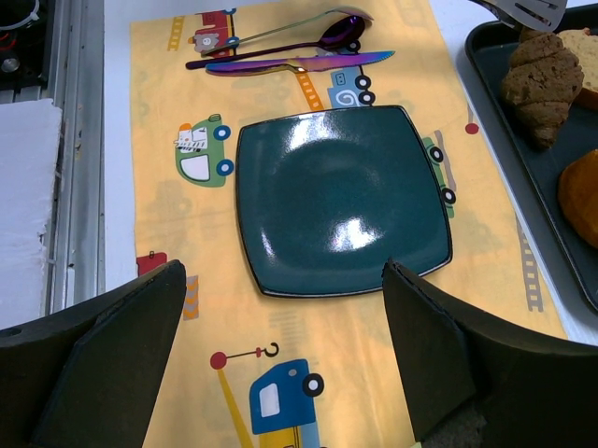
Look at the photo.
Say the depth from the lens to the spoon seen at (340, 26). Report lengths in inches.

16.6 in.

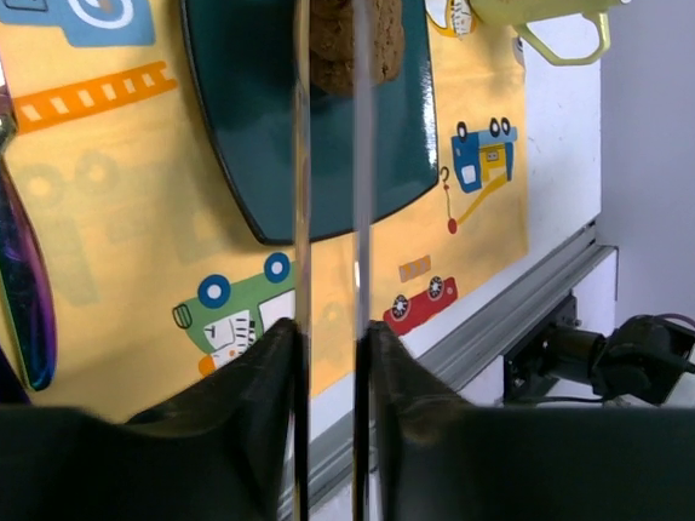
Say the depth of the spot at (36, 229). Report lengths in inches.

7.5 in.

